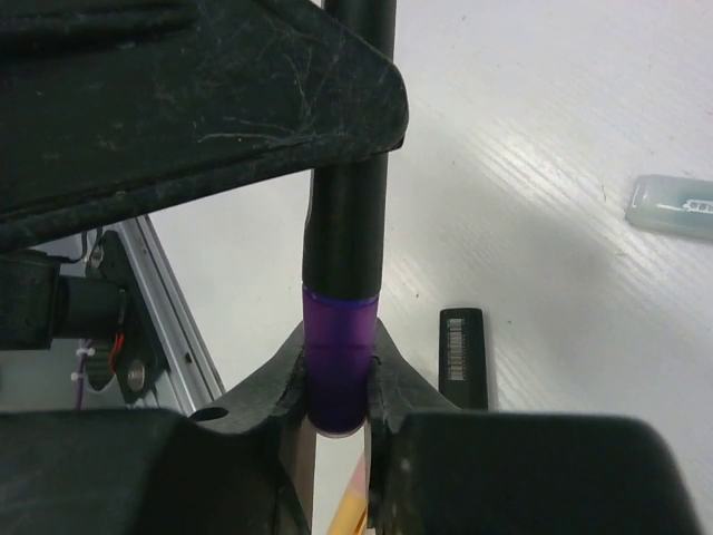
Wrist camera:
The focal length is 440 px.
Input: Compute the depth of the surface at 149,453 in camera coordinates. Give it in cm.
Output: 3.9
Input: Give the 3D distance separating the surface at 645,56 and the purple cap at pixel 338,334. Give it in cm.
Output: 21.5
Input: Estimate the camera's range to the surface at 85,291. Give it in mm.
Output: 415
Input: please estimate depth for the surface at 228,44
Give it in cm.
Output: 6.2
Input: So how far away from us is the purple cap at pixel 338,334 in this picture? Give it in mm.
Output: 97
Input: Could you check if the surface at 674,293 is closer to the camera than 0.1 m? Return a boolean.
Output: False
